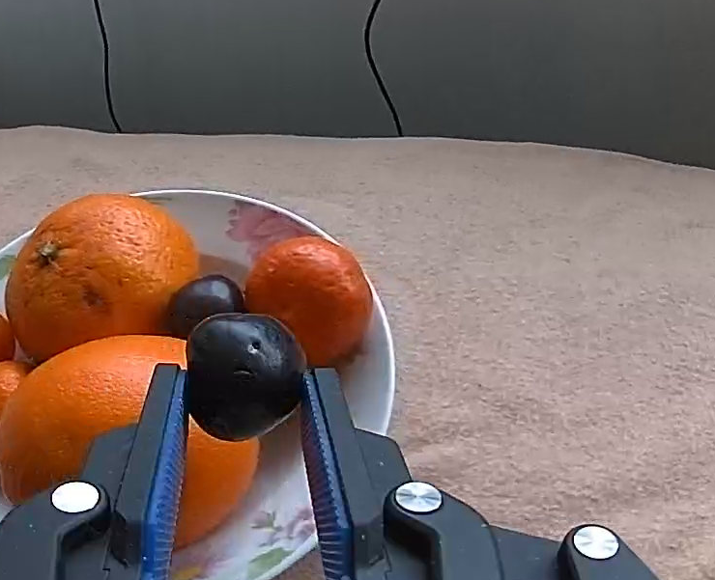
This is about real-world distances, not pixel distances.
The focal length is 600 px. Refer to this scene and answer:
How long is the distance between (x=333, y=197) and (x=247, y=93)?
21.5 centimetres

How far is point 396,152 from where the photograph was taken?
31.6 cm

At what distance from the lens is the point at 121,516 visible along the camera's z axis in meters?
0.073

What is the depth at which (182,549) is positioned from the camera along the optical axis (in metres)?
0.157

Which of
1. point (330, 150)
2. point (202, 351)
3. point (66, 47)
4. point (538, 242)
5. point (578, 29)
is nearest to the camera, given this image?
point (202, 351)

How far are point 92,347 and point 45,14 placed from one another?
41.0 centimetres

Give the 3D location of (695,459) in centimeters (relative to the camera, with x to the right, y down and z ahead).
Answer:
(13.0, 6.5, 19.2)

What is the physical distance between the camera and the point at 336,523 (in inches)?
3.13

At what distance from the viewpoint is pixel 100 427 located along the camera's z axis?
0.132 m

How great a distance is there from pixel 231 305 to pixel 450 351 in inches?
3.64

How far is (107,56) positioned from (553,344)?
41.6cm

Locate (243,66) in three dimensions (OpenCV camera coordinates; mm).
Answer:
(-86, -176, 439)

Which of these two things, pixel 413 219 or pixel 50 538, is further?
pixel 413 219

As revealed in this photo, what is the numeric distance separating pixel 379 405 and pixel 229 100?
1.182 ft

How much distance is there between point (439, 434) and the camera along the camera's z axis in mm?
205

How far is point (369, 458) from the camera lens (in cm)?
9.6

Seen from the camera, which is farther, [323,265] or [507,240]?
[507,240]

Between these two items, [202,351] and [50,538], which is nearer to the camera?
[50,538]

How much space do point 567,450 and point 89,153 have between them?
0.297 meters

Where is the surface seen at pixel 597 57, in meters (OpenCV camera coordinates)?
(0.192, -0.170, 0.407)

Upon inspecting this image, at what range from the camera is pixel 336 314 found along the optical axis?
0.177 meters

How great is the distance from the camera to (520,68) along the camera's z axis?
421 mm

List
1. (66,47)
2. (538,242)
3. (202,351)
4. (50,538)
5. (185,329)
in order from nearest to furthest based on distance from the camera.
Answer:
(50,538), (202,351), (185,329), (538,242), (66,47)
